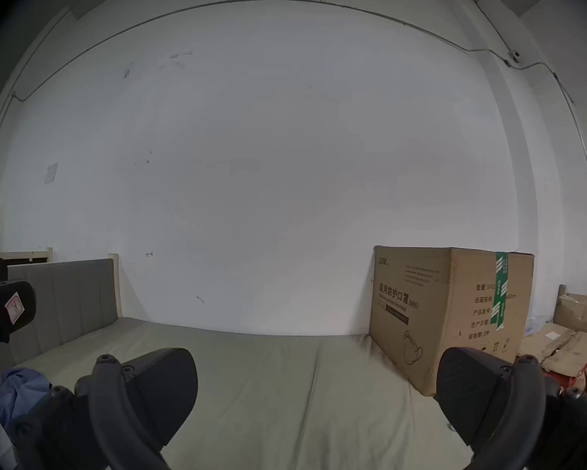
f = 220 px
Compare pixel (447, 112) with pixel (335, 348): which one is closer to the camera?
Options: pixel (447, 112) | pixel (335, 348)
pixel (335, 348)
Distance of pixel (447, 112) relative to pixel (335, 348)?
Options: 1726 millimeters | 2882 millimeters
1726 millimeters
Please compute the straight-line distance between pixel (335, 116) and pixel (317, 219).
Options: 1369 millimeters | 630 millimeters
630 millimeters
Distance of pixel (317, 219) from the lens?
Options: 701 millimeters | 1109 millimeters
1109 millimeters
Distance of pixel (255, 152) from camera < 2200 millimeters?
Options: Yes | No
Yes
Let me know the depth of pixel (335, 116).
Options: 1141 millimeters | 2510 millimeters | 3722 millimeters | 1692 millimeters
1141 millimeters
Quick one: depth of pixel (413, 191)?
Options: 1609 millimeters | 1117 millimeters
1117 millimeters
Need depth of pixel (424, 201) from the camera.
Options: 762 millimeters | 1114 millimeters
1114 millimeters
